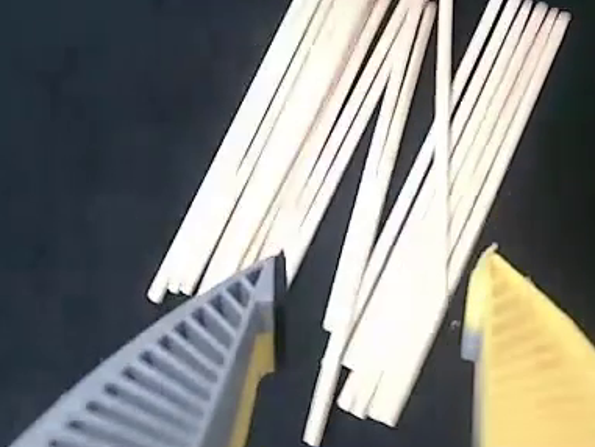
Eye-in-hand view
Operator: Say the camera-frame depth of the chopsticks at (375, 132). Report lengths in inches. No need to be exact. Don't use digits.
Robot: twelve inches
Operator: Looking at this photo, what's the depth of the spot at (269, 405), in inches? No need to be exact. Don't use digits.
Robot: twelve inches
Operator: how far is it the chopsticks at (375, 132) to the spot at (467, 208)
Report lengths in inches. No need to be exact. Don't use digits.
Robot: two inches
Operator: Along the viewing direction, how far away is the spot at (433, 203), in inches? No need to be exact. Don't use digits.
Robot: twelve inches
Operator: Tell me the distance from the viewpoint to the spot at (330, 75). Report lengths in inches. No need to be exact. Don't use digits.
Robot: twelve inches
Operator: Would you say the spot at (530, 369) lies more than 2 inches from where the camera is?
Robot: yes
